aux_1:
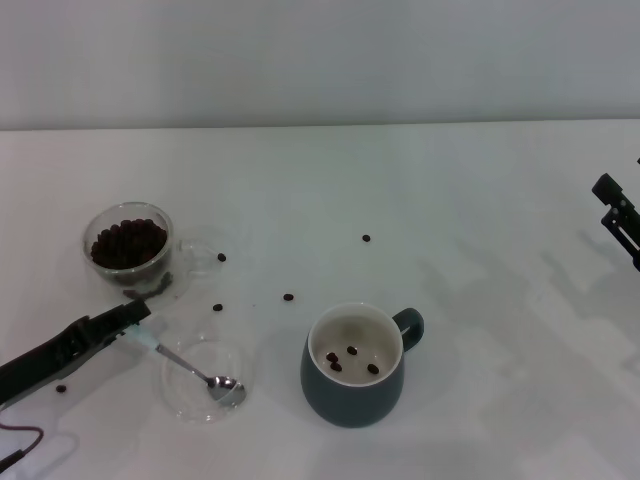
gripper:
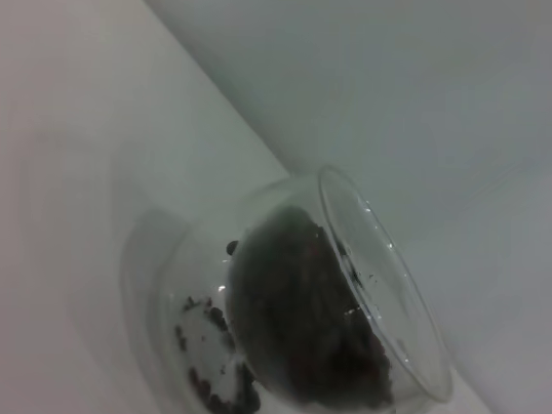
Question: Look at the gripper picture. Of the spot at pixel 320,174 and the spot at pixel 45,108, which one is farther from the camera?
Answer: The spot at pixel 320,174.

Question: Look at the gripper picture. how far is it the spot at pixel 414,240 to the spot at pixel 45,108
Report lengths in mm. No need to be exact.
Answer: About 419 millimeters.

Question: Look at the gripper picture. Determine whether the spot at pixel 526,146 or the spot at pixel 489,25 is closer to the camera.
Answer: The spot at pixel 489,25.

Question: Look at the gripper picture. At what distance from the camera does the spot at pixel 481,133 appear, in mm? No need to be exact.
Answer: About 509 millimeters.

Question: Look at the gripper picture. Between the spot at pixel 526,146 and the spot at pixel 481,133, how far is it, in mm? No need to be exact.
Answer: About 44 millimeters.

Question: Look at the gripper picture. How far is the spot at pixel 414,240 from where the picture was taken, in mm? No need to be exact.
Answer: About 584 millimeters.

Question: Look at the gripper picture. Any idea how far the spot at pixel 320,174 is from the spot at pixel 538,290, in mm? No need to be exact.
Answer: About 292 millimeters.

